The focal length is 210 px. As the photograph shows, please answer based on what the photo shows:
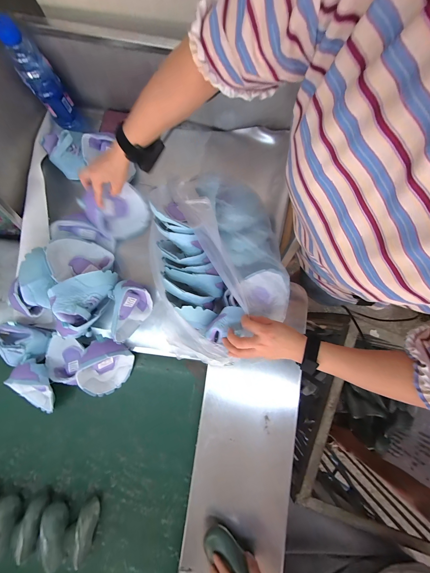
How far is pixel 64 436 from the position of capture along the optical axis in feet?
1.767

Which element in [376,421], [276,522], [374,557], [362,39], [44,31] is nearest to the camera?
[362,39]

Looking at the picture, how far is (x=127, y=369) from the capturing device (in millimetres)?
554

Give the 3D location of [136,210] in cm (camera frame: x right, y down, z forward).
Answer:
(-20.0, -19.4, 53.2)

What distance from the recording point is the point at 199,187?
1.524ft

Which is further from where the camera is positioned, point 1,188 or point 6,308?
point 6,308

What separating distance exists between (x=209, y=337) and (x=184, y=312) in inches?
2.83

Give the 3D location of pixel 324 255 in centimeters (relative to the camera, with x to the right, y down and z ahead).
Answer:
(14.3, -4.1, 27.2)

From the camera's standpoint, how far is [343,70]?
0.183 meters

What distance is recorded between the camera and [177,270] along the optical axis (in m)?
0.442

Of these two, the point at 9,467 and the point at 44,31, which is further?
the point at 9,467

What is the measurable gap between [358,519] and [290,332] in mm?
605

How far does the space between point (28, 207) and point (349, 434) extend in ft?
4.921

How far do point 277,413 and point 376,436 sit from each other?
88.2cm

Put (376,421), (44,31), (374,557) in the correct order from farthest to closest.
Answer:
(376,421) > (374,557) > (44,31)

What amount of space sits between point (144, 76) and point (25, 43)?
9.20 inches

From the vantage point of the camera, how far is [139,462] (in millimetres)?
541

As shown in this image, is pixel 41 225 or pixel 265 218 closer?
pixel 265 218

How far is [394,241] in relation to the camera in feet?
0.659

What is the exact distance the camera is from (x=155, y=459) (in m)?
0.538

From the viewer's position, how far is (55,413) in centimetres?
54.3

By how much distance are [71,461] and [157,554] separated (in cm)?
31.3

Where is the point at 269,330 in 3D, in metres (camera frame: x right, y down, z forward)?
(0.098, 0.080, 0.375)
